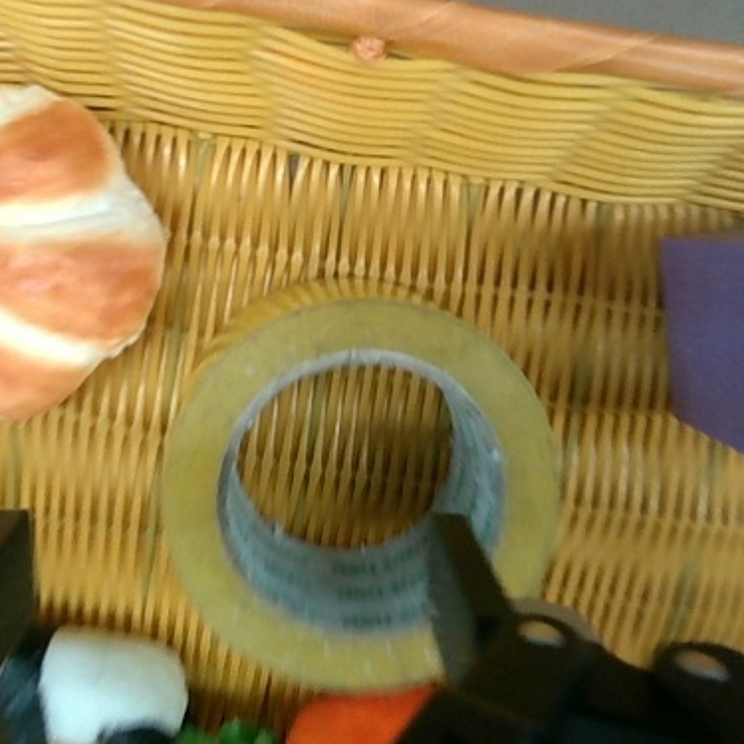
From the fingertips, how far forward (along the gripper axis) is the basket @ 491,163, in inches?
3.3 in
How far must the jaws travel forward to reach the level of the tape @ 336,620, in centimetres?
5.8 cm
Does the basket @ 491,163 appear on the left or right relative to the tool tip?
right
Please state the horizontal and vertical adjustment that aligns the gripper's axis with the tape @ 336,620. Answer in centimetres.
right 2.7 cm, then down 4.4 cm
